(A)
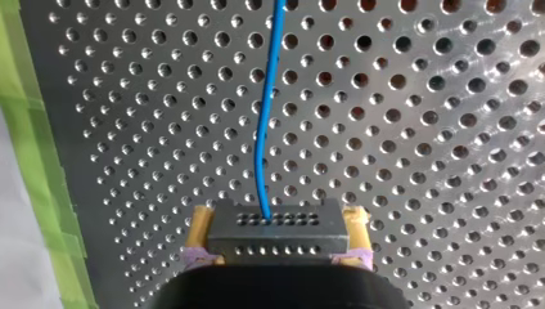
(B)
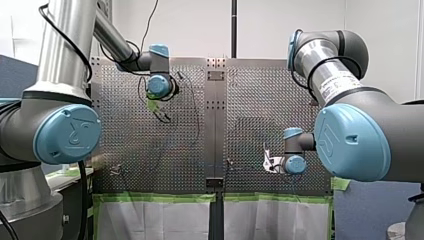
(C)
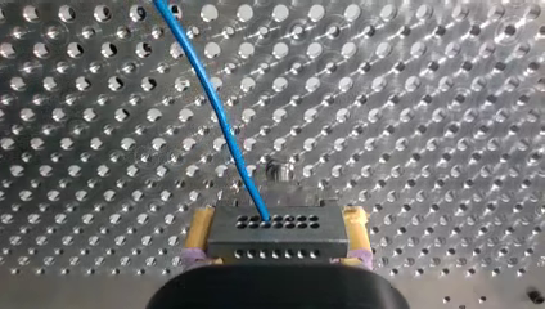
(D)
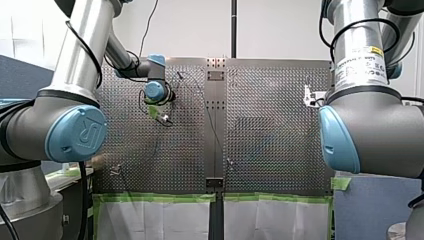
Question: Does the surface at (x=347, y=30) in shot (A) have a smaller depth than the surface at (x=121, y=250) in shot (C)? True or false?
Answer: true

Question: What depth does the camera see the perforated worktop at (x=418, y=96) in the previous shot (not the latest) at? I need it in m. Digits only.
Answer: 0.243

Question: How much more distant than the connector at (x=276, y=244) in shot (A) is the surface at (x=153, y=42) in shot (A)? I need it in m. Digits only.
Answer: 0.128

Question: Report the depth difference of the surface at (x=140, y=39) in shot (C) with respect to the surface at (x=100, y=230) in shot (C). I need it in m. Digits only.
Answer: -0.066

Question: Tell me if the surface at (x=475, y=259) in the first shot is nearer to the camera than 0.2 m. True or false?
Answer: false

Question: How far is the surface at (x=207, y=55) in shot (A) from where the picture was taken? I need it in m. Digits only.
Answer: 0.236

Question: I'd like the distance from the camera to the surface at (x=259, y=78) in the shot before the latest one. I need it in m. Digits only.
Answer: 0.237

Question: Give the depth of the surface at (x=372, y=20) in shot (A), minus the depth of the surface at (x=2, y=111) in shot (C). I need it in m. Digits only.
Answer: -0.046

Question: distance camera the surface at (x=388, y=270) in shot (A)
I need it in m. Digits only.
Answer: 0.282

